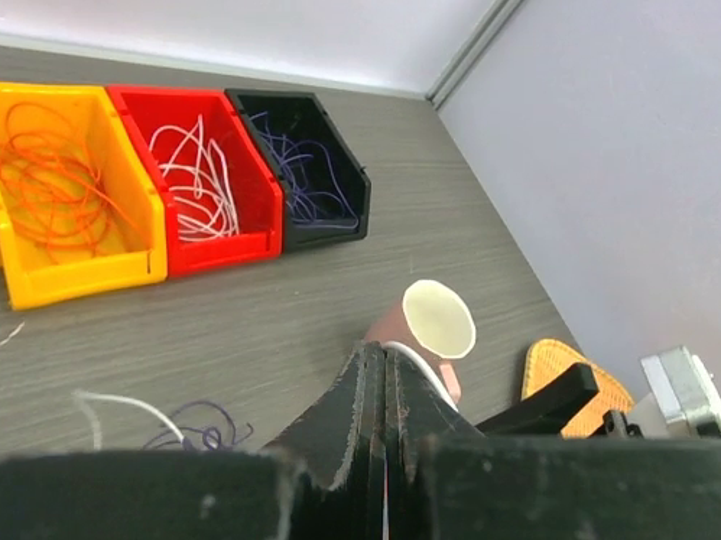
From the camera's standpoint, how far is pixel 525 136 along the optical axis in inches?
35.32

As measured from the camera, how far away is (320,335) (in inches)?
23.10

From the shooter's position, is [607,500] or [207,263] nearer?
[607,500]

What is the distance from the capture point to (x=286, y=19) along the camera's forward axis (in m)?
0.770

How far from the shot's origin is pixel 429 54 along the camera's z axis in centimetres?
94.4

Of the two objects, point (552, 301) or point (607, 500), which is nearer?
point (607, 500)

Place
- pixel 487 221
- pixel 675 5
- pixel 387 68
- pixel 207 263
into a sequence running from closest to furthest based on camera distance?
pixel 207 263 → pixel 675 5 → pixel 487 221 → pixel 387 68

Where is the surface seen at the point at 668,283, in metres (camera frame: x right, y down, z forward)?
(0.419, 0.018, 0.744)

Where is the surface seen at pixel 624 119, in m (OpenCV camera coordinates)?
(0.368, -0.210, 0.771)

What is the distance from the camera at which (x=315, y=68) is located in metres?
0.865

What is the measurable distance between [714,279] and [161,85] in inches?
28.50

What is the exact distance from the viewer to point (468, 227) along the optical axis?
2.732 feet

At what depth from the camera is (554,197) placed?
0.867m

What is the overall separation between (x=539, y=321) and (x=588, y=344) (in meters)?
0.114

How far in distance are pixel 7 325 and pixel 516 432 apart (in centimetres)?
38.6

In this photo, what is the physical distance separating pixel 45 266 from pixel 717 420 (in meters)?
0.493

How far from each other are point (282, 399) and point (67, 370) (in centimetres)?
17.8

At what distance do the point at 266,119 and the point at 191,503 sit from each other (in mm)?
668

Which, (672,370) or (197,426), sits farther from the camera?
(197,426)

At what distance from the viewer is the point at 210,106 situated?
0.601 m

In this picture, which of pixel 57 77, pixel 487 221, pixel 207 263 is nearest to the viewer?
pixel 207 263

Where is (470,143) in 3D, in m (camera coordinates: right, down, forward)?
(0.191, -0.219, 0.983)

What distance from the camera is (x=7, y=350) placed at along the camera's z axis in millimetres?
438
